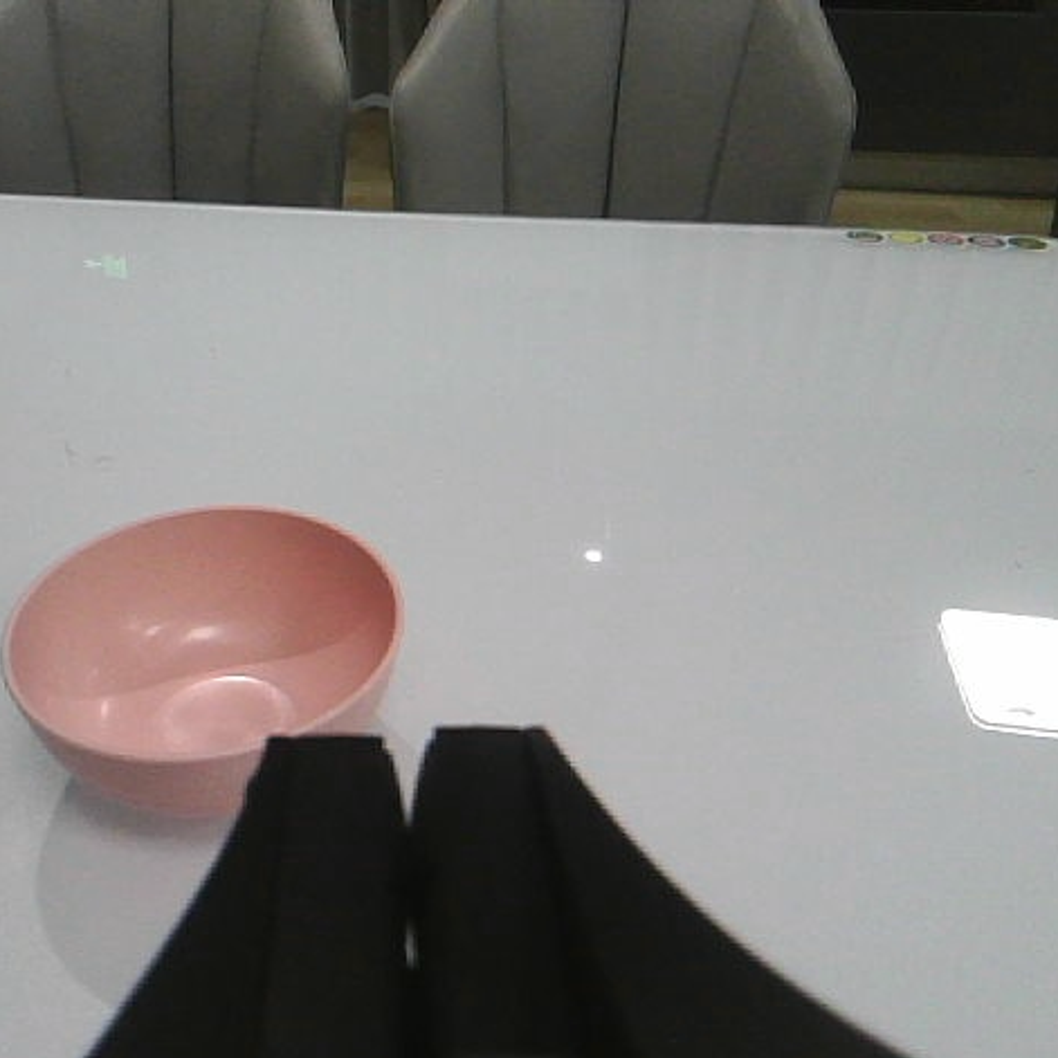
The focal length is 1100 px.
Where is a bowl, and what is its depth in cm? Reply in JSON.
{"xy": [196, 634], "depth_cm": 42.5}
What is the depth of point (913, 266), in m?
0.78
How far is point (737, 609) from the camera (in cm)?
46.8
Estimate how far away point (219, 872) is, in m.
0.10
